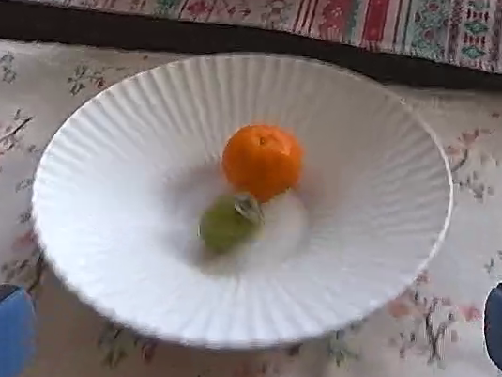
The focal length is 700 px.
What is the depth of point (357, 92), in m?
0.408
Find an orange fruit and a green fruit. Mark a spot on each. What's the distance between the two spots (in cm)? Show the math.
Orange fruit: pixel (262, 155), depth ≈ 36.6 cm
Green fruit: pixel (230, 219), depth ≈ 34.7 cm
Offset in the image plane ≈ 3.5 cm
Depth offset = 36.6 − 34.7 = 1.9 cm
Distance = √(offset in the image plane² + depth offset²) = √(3.5² + 1.9²) = 4.0 cm
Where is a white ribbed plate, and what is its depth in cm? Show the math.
Position in the image: (126, 177)
Edge pixels: (33, 201), (451, 201)
Size in pixels = 451 − 33 = 418 px
Physical size ≈ 20.7 cm
Depth = focal length × physical size ÷ size in pixels = 700 × 20.7 ÷ 418 = 34.7 cm
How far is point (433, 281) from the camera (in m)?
0.345
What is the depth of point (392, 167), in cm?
36.9
